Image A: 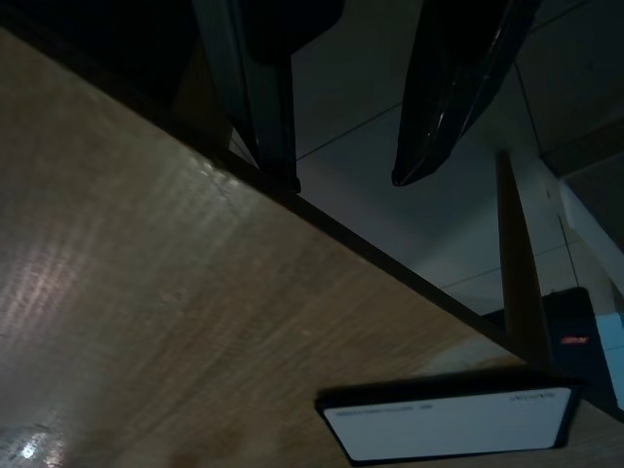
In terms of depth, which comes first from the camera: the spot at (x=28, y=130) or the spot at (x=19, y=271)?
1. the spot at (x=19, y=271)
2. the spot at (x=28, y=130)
2.

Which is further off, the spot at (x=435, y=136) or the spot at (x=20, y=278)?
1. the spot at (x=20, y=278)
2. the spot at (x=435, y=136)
1.

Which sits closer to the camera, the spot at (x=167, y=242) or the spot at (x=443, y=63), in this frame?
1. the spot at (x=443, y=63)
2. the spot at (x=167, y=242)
1.

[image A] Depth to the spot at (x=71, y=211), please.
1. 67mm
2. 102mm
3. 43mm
2.

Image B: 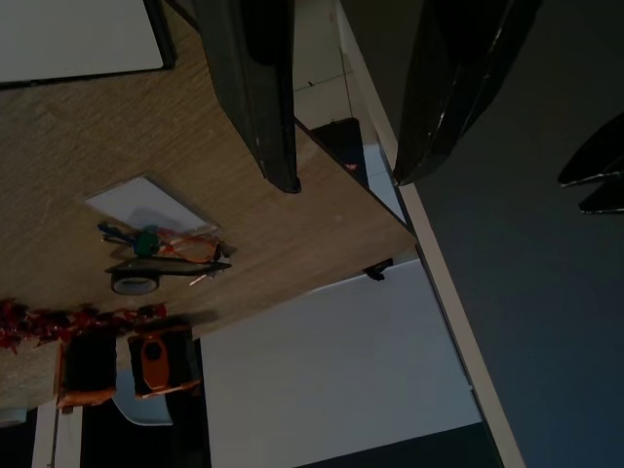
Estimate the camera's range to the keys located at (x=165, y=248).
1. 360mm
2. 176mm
1.

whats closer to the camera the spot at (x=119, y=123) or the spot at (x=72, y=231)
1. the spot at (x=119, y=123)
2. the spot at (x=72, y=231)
1.

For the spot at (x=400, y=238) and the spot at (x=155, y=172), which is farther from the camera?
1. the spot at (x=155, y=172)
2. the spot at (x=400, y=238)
2.

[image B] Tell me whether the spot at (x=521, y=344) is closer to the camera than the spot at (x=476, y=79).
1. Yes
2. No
2.

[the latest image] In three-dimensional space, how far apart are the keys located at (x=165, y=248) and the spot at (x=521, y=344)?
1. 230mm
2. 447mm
2.

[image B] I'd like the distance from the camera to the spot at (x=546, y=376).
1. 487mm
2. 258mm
1.

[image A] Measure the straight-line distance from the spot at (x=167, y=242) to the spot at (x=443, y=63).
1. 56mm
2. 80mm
2.

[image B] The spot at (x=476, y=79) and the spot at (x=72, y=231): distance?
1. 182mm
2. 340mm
2.

